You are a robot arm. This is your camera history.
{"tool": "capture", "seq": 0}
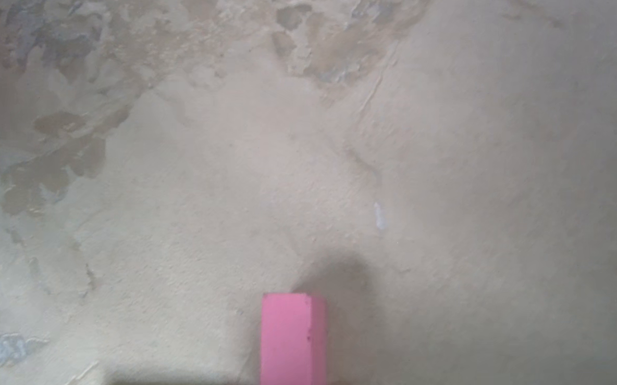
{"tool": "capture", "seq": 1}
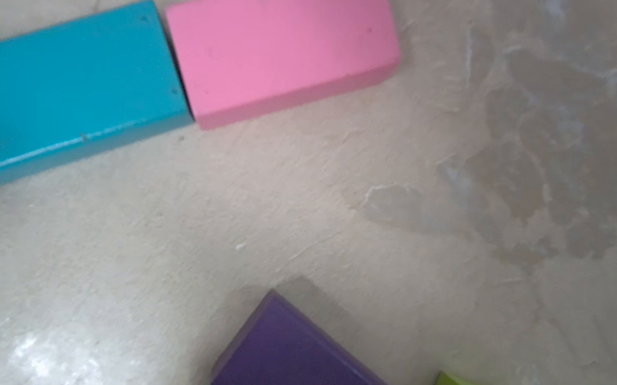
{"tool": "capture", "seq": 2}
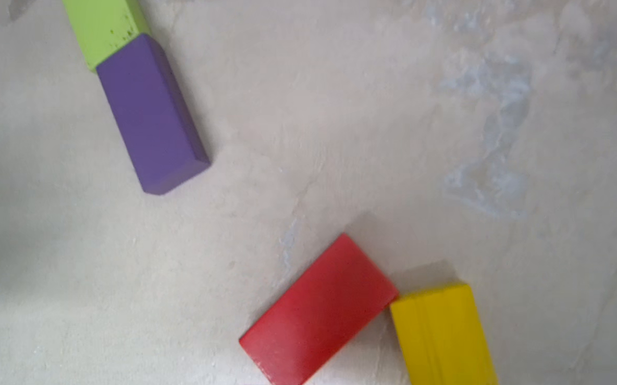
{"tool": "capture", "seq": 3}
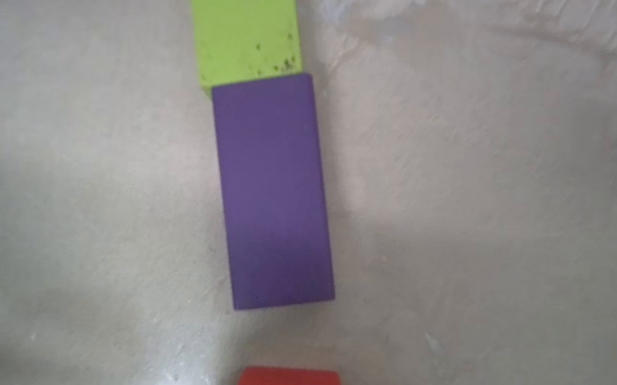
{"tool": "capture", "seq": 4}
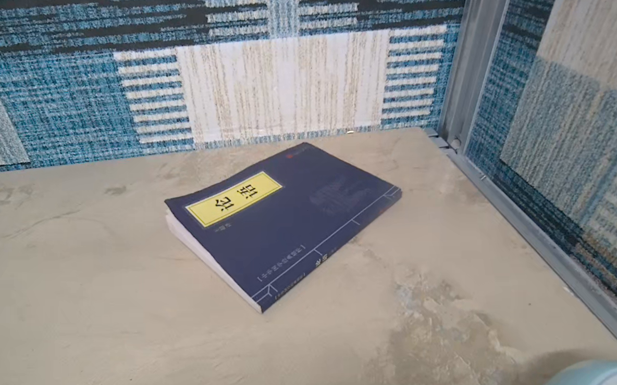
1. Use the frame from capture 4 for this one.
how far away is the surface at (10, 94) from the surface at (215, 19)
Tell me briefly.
It comes to 25.8 cm.
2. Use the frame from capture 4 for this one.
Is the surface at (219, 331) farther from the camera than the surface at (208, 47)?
No
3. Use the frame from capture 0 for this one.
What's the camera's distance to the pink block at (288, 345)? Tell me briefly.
I'd say 9.1 cm.
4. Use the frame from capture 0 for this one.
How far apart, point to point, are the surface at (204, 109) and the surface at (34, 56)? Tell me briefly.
I'd say 10.6 cm.
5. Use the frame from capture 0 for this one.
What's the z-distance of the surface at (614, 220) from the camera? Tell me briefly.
Close to 11.6 cm.
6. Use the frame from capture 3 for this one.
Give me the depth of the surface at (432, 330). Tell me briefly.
The surface at (432, 330) sits about 11.1 cm away.
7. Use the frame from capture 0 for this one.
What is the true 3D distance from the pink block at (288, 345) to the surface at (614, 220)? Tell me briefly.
Around 10.8 cm.
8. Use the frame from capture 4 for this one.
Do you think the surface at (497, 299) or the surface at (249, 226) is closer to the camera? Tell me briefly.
Closer: the surface at (497, 299)
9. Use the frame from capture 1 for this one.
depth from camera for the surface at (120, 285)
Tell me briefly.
It's roughly 10.1 cm from the lens.
